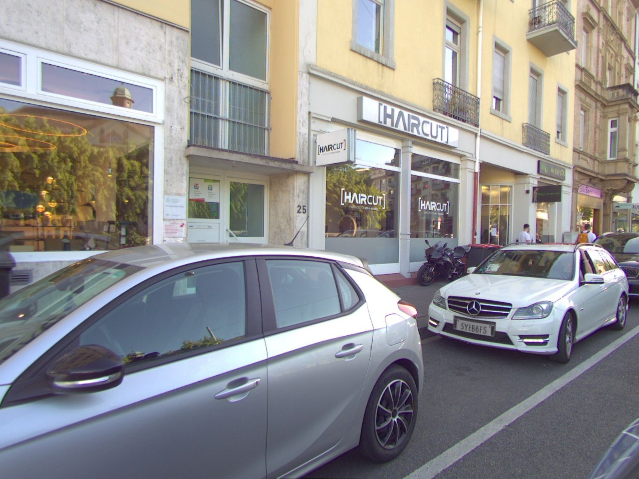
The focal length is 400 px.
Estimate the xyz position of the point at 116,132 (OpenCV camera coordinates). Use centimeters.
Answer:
(-427, -216, 825)

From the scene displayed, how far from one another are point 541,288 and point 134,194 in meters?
6.79

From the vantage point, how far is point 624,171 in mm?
20555

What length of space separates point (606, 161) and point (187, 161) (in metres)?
22.8

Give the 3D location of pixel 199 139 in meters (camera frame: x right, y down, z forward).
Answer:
(-2.18, -1.76, 7.18)

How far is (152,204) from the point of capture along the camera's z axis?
595cm

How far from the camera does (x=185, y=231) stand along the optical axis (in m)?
7.15

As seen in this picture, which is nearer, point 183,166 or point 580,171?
point 183,166

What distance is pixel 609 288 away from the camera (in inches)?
236

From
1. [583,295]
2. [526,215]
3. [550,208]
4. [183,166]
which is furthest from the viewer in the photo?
[550,208]

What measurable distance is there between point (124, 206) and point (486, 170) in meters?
13.1

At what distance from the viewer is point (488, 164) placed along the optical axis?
50.6ft

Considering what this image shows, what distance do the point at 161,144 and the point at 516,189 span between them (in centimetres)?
1393

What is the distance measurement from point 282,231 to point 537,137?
12.0 metres

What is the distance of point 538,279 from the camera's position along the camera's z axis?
17.7 ft

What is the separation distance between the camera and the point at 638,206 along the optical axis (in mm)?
26101

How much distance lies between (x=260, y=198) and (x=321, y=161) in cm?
170

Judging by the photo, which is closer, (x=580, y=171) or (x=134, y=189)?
(x=134, y=189)

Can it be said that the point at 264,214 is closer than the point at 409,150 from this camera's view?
Yes

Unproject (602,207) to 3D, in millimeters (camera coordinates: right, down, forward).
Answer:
(15082, -1630, 21295)

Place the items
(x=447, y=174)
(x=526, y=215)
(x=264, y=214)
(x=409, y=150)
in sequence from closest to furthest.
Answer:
(x=264, y=214) < (x=409, y=150) < (x=447, y=174) < (x=526, y=215)

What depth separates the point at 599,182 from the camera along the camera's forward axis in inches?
810

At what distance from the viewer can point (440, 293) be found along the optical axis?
5.79 m
